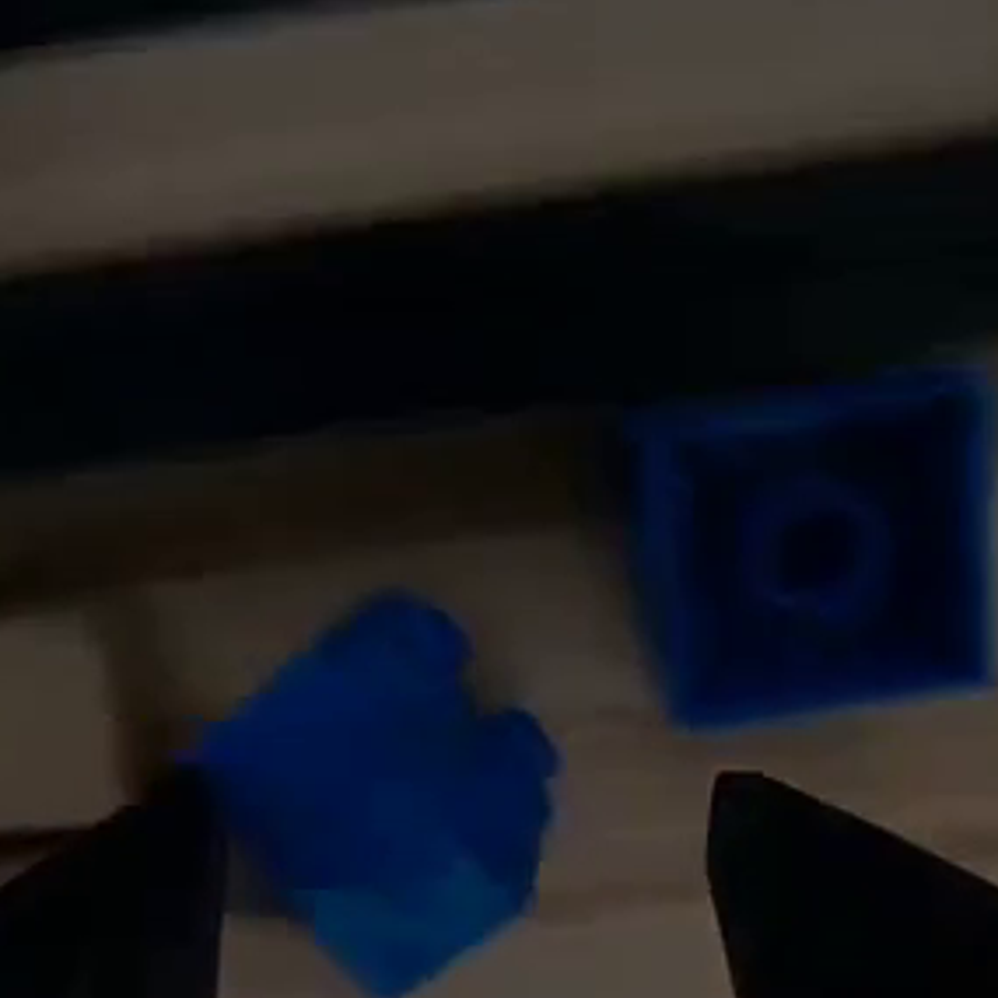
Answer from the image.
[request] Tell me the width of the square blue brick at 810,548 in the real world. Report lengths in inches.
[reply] 1.4 inches, roughly.
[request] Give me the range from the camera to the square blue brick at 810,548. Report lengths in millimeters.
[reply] The camera is 112 millimeters from the square blue brick at 810,548.
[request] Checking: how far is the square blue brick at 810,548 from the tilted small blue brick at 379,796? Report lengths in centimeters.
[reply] Just about 4.9 centimeters.
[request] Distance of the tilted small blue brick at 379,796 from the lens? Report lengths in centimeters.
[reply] Around 10.8 centimeters.
